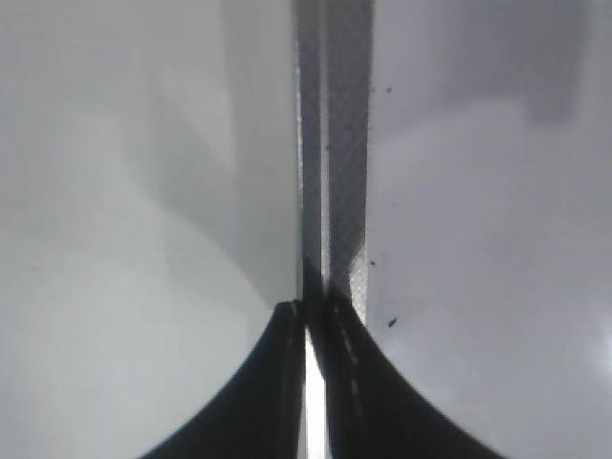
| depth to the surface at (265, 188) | 0.108 m |
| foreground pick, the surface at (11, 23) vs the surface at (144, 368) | The surface at (11, 23) |
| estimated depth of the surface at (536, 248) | 0.110 m |
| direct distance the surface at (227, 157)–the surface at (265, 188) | 0.011 m |
